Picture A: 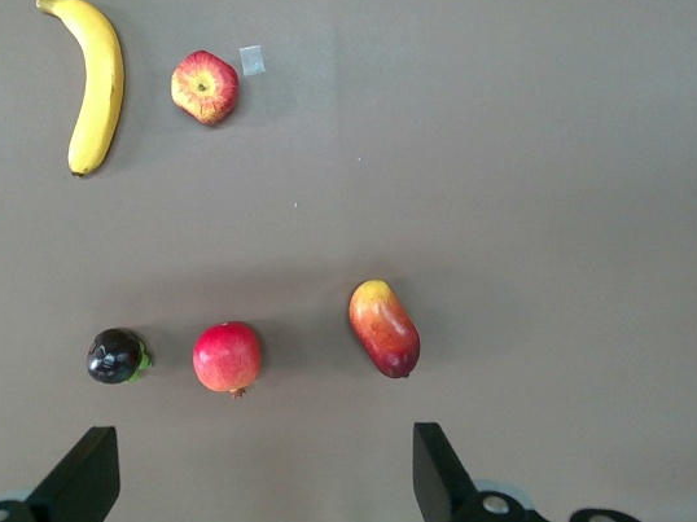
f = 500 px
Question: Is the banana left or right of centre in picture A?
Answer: left

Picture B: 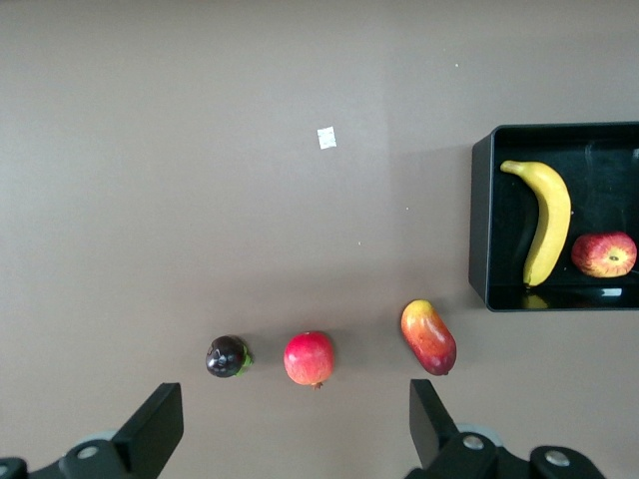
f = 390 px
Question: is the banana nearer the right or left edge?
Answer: right

